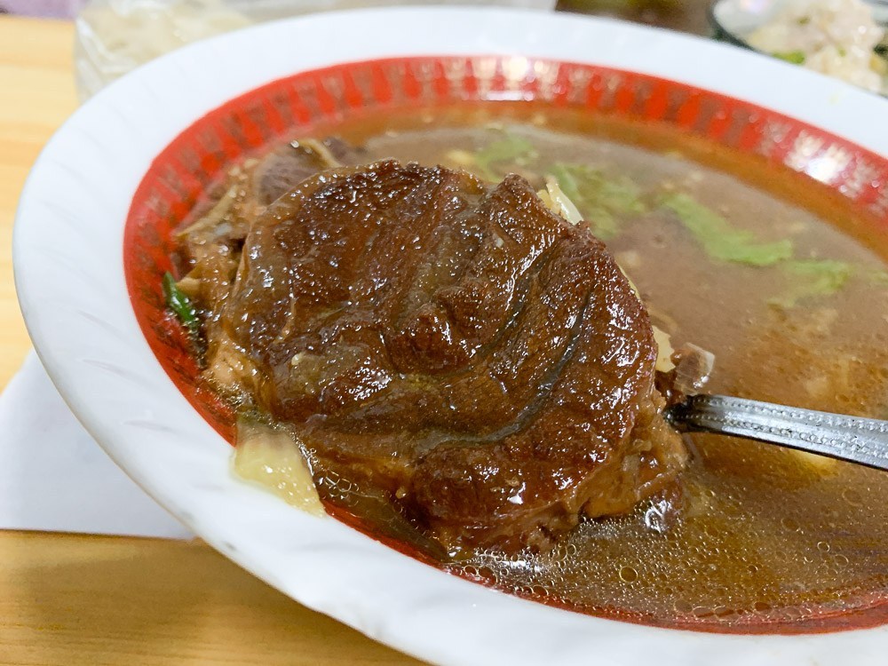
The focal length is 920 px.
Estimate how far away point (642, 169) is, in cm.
21.0
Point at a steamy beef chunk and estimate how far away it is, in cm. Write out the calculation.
Position in the image: (449, 352)
Opposite edges: (247, 242), (677, 473)
Span in pixels = √((677 - 247)² + (473 - 242)²) = 488 px
Physical span ≈ 6.9 cm
Distance from the camera = focal length × physical span / span in pixels = 920 × 6.9 / 488 = 13.0 cm
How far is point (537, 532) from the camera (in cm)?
12.5
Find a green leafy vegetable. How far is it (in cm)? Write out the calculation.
Position in the image: (724, 234)
Opposite edges: (661, 201), (782, 260)
Span in pixels = √((782 - 661)² + (260 - 201)²) = 135 px
Physical span ≈ 2.8 cm
Distance from the camera = focal length × physical span / span in pixels = 920 × 2.8 / 135 = 19.1 cm
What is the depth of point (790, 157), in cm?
21.3
